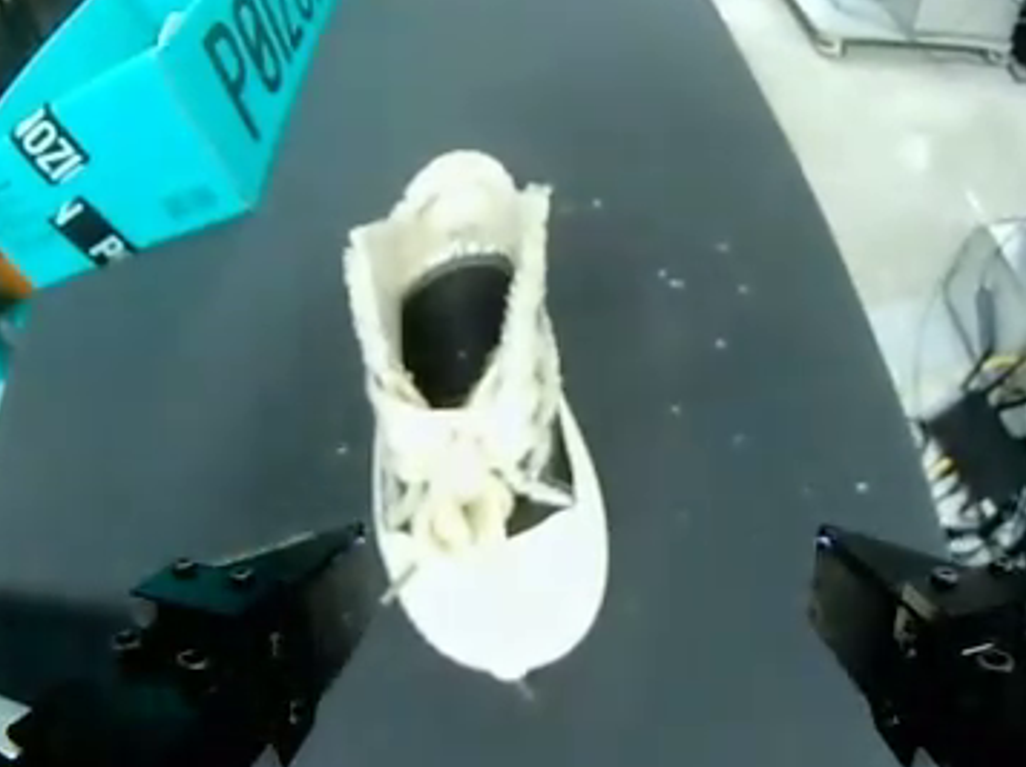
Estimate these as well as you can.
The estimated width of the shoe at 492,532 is 7.4 centimeters.
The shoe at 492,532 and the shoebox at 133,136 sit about 36.6 centimeters from each other.
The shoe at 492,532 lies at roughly 20.6 centimeters from the camera.
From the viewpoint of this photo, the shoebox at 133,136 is 31.8 centimeters away.
